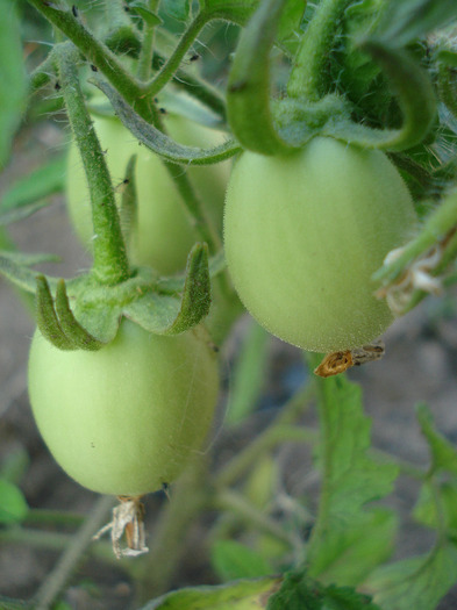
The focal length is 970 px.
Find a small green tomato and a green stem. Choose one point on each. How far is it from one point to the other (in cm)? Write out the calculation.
Small green tomato: pixel (315, 239), depth ~ 15.9 cm
Green stem: pixel (95, 176), depth ~ 18.8 cm
Gap in the image plane ~ 4.3 cm
Depth gap = 18.8 - 15.9 = 2.9 cm
Total distance = sqrt(gap in the image plane**2 + depth gap**2) = sqrt(4.3**2 + 2.9**2) = 5.2 cm
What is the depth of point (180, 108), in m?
0.226
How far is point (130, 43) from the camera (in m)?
0.206
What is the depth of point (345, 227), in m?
0.159
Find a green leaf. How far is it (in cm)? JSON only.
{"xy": [343, 473], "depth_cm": 24.1}
